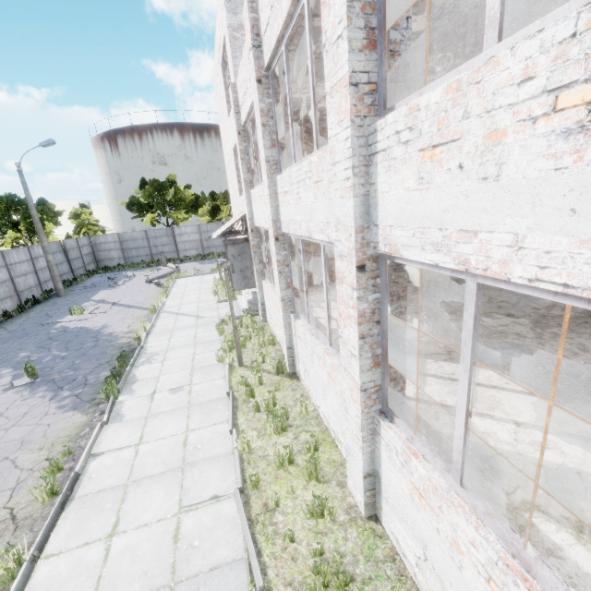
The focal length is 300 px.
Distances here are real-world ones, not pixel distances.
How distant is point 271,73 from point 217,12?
8.70m

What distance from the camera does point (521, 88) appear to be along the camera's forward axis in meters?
1.61

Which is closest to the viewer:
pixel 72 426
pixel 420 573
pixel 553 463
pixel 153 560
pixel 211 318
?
pixel 420 573

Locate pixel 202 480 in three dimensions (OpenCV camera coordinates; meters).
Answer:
(-1.70, 3.39, 5.42)

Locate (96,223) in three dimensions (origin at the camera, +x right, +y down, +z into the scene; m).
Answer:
(-22.39, -8.05, 33.25)

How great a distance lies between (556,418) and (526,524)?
2125 mm

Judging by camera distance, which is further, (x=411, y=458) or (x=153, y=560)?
(x=153, y=560)

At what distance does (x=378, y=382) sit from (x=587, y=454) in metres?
2.90

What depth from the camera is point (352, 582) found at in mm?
3801

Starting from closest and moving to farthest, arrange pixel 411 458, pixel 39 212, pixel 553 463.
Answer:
pixel 411 458 → pixel 553 463 → pixel 39 212

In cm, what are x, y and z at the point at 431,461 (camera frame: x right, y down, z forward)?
(146, 178, 317)

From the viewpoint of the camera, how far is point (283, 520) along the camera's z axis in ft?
15.2

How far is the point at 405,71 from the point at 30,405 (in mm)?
11507

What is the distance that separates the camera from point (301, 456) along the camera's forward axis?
5.78 m

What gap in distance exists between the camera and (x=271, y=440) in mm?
6246

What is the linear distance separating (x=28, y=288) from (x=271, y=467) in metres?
23.7

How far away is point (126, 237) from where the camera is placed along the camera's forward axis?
109ft

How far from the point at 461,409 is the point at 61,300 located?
24978 millimetres

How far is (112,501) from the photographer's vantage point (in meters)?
5.22

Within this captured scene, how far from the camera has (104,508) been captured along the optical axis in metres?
5.12

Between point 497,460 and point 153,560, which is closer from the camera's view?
point 497,460

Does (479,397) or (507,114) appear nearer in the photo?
(507,114)

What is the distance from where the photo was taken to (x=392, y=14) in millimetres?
2854
